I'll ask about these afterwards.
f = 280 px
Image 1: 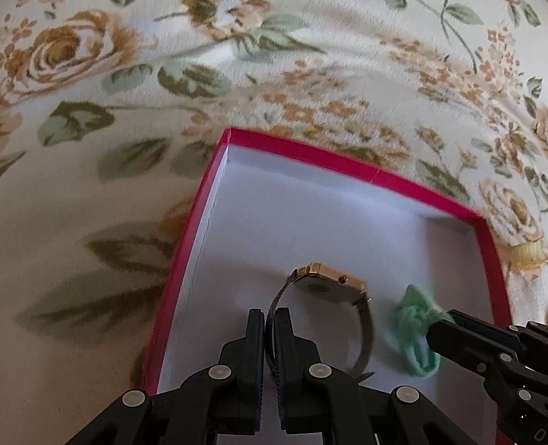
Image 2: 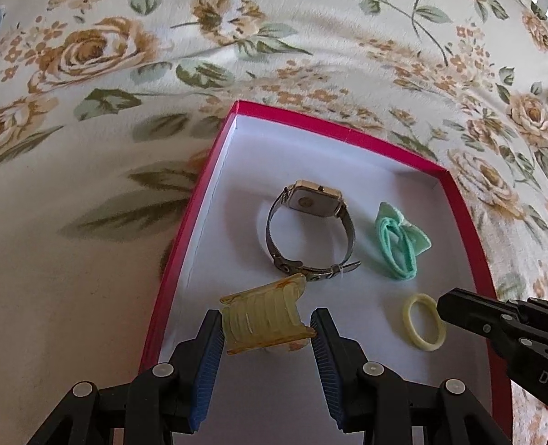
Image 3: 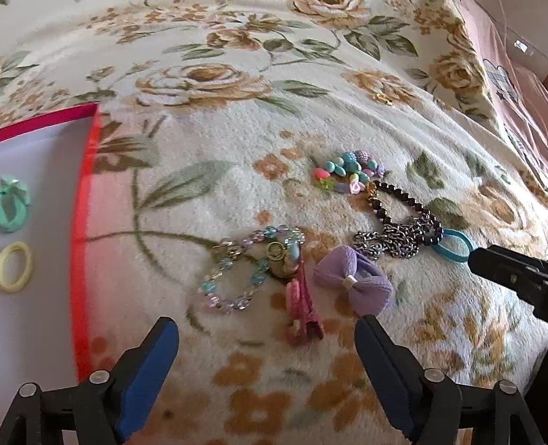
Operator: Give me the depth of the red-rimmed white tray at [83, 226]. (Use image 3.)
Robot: 6.1 in
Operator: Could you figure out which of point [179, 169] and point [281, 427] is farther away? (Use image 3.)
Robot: point [179, 169]
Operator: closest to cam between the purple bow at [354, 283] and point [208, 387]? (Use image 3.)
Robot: point [208, 387]
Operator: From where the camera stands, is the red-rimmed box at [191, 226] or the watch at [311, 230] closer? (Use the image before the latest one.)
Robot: the red-rimmed box
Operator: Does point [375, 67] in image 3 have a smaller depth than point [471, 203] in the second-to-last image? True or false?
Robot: false
